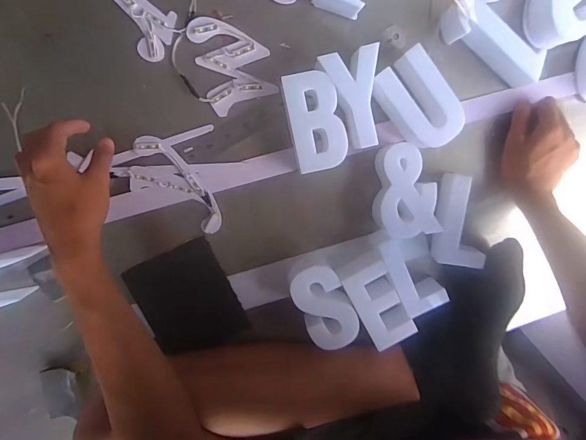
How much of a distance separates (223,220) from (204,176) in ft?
0.193

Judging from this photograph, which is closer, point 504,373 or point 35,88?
point 35,88

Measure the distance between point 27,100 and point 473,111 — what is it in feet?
1.813

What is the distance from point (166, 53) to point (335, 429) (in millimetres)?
540

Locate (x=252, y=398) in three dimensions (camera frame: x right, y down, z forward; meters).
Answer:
(-0.048, 0.210, 0.469)

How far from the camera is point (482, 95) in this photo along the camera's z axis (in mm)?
513

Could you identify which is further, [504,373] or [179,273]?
[504,373]

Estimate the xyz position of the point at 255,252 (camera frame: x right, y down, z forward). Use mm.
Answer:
(-49, 42, 509)

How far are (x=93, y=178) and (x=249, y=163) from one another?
0.578ft

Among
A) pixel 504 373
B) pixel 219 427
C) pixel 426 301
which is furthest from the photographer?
pixel 504 373

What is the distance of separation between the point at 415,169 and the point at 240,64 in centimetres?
24.0

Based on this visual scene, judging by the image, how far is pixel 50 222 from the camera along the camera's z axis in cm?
36.5

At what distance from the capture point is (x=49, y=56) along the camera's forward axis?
44.6 centimetres

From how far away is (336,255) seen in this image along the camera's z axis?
0.510m

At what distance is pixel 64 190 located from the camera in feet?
1.177

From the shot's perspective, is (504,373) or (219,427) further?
(504,373)

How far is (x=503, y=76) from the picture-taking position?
18.86 inches

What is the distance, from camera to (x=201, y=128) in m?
0.474

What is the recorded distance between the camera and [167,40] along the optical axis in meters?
0.451

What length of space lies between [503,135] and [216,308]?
0.432 meters

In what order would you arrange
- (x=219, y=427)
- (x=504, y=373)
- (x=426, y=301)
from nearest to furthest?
(x=219, y=427) < (x=426, y=301) < (x=504, y=373)

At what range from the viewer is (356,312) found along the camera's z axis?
487mm

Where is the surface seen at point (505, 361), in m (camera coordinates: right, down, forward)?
(0.342, 0.227, 0.629)
